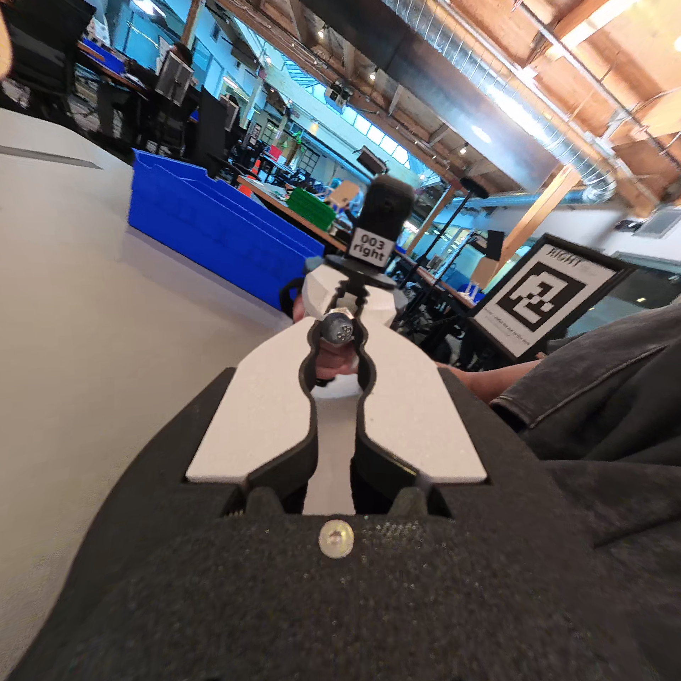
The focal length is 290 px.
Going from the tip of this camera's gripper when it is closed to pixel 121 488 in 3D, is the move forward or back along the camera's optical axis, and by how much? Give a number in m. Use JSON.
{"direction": "back", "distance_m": 0.083}

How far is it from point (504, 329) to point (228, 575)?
0.87m

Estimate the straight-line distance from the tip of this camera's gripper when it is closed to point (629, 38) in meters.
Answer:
4.52

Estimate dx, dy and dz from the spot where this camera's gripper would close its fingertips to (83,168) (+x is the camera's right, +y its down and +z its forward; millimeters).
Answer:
(-450, -293, 359)

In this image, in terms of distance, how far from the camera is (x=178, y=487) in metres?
0.06

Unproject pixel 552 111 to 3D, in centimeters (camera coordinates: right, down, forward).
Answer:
(229.8, -248.2, 309.3)

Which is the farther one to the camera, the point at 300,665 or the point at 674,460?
the point at 674,460

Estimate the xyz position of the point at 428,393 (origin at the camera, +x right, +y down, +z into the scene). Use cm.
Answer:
(2.6, 1.6, 8.4)

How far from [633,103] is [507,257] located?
1883 millimetres

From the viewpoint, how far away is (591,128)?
11.253 ft

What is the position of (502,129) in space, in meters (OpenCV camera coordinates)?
(2.033, -2.658, 3.596)

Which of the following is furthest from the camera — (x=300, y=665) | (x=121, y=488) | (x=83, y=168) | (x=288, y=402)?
(x=83, y=168)

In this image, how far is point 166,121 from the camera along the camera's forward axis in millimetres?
2720

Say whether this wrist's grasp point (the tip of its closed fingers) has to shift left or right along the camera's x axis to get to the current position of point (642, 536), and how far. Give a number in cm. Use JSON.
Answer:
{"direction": "right", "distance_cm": 23.7}

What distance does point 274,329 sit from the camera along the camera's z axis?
0.42 meters

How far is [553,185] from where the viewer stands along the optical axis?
3695 millimetres

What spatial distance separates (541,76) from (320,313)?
16.193ft

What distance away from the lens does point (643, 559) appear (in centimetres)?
21.3

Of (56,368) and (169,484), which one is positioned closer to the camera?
(169,484)

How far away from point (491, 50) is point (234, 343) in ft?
13.69

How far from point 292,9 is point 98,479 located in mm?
7032

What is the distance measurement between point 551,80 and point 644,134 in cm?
118.5

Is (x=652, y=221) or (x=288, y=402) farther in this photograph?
(x=652, y=221)

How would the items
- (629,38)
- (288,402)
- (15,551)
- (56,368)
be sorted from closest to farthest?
(288,402) → (15,551) → (56,368) → (629,38)

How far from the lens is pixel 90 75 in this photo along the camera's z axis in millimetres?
4539

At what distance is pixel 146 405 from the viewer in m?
0.21

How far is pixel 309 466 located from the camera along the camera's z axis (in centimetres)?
7.3
